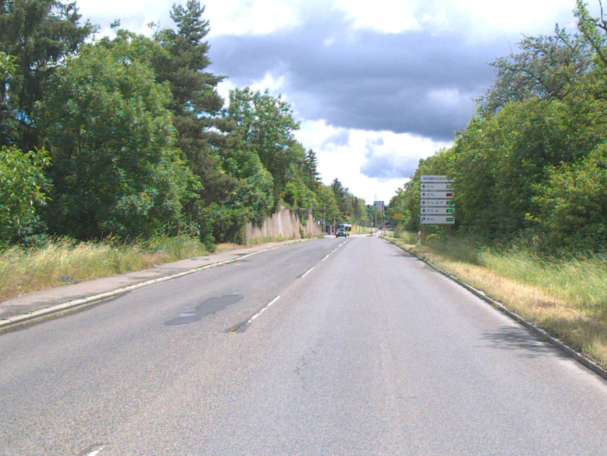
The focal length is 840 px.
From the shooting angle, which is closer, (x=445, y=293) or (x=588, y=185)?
(x=445, y=293)

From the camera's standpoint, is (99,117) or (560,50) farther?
(560,50)

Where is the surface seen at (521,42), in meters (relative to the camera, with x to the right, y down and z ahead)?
(11.36, -9.27, 43.13)

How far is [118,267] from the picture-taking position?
28.8 metres

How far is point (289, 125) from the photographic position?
249 ft

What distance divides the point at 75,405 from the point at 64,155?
1234 inches

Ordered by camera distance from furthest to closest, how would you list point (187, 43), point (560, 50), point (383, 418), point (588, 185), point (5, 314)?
point (187, 43) > point (560, 50) > point (588, 185) > point (5, 314) > point (383, 418)

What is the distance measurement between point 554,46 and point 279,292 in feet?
96.7

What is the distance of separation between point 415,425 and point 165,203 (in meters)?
28.4

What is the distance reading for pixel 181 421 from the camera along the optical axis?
674 cm

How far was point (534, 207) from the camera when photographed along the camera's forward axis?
31.6 m

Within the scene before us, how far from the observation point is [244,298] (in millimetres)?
18063

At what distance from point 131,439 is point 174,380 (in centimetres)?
237

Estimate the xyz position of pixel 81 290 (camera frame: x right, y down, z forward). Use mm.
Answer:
(-5680, 1526, 22337)

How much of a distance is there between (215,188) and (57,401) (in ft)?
132

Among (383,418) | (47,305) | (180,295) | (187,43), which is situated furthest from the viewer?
(187,43)

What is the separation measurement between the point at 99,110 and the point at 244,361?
23573 mm

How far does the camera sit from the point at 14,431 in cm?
669

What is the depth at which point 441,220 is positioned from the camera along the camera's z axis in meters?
60.3

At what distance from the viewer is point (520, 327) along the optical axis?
12710mm

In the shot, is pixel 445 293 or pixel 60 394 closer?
pixel 60 394

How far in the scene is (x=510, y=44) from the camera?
42498 mm

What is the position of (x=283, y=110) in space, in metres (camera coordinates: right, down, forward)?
(-1.74, -9.78, 74.43)
